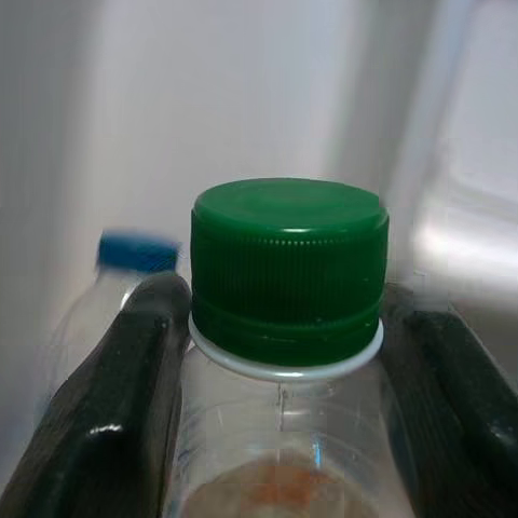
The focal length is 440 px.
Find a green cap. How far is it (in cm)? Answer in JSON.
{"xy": [289, 250], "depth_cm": 6.1}
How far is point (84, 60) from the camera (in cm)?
18.7
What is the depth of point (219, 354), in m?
0.071
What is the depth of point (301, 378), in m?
0.068
